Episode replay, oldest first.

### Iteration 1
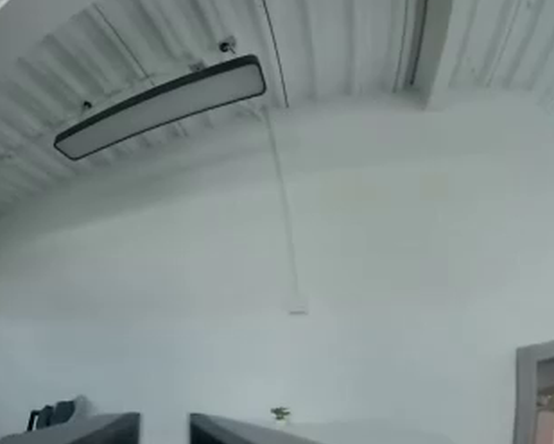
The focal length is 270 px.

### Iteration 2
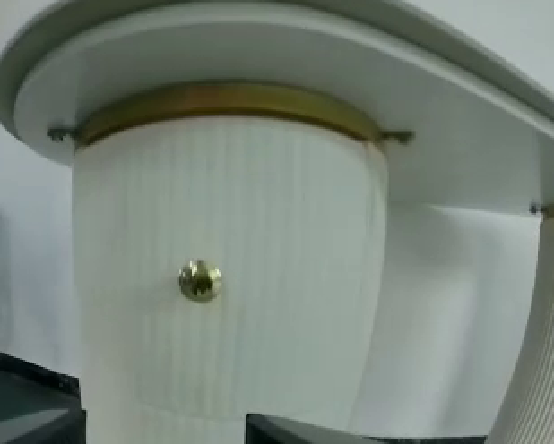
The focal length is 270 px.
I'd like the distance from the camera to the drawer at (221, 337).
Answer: Approx. 16 centimetres
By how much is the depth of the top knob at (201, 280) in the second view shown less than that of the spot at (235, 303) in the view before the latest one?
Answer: 116 centimetres
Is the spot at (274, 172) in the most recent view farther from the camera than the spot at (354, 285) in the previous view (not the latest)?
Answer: No
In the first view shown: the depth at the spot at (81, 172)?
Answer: Approx. 183 centimetres
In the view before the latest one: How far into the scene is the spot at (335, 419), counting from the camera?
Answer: Approx. 108 centimetres
